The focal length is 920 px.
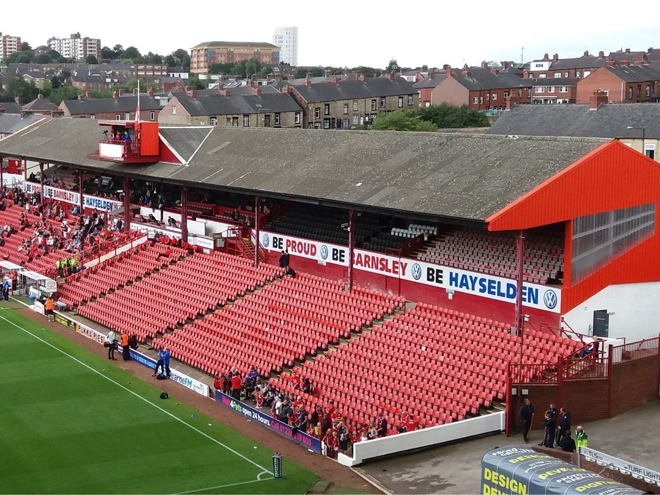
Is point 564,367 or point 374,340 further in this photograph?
point 374,340

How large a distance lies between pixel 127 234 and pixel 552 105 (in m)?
31.2

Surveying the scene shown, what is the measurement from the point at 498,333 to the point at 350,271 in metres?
7.17

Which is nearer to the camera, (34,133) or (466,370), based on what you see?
(466,370)

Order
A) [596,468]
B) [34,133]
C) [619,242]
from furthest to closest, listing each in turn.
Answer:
1. [34,133]
2. [619,242]
3. [596,468]

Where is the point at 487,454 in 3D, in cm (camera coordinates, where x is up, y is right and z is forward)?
(-375, 285, 1672)

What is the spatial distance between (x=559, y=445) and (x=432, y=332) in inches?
256

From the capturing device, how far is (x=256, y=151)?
3910 cm

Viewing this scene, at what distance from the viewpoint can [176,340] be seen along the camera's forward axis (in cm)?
3199

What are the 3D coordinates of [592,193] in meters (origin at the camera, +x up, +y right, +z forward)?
(1.52, 7.45, 26.31)

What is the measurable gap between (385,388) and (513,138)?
1012 centimetres

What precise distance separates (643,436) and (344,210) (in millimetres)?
15990

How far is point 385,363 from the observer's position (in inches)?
1029

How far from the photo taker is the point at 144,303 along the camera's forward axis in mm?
35672

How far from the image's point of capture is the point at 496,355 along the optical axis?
81.0 feet

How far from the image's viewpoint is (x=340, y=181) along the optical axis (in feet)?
105

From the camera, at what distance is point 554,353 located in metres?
24.0

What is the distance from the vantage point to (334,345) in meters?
28.6

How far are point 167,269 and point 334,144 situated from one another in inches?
344

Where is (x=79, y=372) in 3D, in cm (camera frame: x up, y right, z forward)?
(-407, -816, 2962)

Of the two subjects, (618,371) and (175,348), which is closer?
(618,371)

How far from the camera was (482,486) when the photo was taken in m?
16.9

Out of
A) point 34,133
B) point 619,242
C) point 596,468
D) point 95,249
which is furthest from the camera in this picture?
point 34,133
